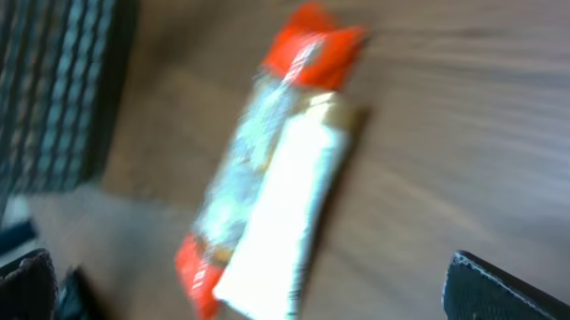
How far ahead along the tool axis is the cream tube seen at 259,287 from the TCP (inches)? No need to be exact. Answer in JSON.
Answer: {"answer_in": 7}
